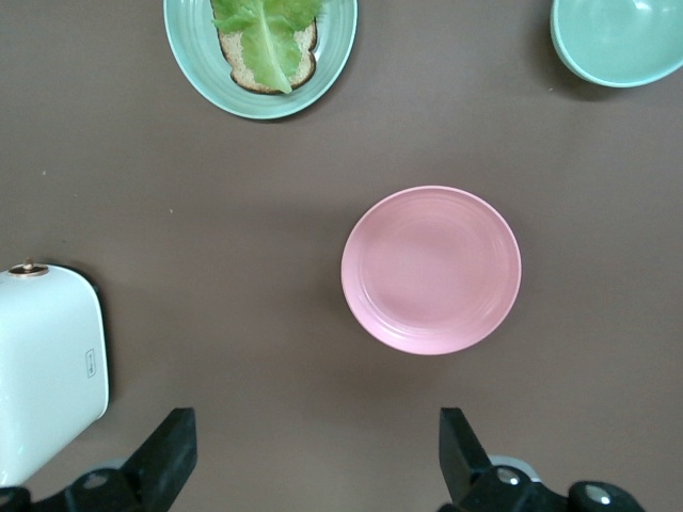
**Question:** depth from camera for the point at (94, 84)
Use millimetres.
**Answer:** 474

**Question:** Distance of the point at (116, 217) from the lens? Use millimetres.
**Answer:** 516

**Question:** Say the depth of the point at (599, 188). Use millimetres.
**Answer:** 439

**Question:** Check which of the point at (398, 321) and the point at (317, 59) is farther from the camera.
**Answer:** point at (398, 321)

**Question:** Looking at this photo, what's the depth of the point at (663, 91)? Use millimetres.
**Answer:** 408

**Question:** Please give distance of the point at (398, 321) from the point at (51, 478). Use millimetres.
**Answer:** 618

